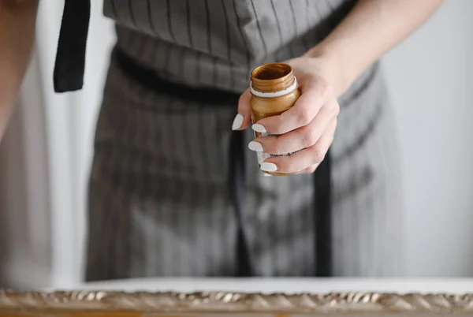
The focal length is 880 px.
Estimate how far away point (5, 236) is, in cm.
103.5
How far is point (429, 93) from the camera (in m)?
0.874
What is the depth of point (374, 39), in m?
0.729
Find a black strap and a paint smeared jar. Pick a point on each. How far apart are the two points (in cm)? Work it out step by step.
Black strap: at (238, 200), depth ≈ 87.5 cm
Paint smeared jar: at (272, 96), depth ≈ 59.9 cm
Difference in the image plane ≈ 8.7 cm
Depth difference = 87.5 - 59.9 = 27.6 cm
Total distance = sqrt(difference in the image plane^2 + depth difference^2) = sqrt(8.7^2 + 27.6^2) = 28.9 cm
